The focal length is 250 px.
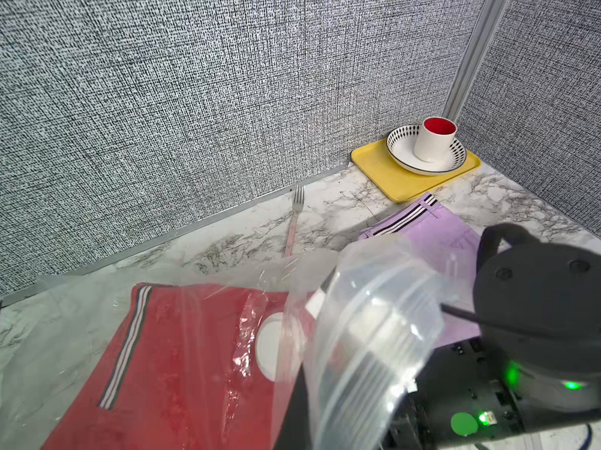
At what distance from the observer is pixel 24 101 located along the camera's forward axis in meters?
0.360

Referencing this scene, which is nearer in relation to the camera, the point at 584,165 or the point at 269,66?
the point at 269,66

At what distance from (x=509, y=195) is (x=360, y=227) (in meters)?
0.383

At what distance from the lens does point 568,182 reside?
57.9 centimetres

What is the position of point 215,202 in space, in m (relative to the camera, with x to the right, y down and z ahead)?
(-0.195, -0.048, 0.587)

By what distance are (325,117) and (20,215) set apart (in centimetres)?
59.4

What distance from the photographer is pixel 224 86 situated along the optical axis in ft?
1.522

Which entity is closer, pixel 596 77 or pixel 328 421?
pixel 328 421

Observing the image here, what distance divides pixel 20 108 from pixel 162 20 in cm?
22.5

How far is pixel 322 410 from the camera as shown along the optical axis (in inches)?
2.70

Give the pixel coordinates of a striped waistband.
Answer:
(128, 342)

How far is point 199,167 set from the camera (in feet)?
1.738

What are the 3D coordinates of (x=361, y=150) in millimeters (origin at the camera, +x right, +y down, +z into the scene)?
(170, -193, 696)

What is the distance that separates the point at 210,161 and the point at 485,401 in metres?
0.536

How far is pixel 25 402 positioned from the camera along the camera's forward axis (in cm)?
36.7

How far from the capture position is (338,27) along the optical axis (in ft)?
1.621

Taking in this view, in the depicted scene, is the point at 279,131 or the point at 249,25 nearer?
the point at 249,25

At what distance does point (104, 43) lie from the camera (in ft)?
1.193
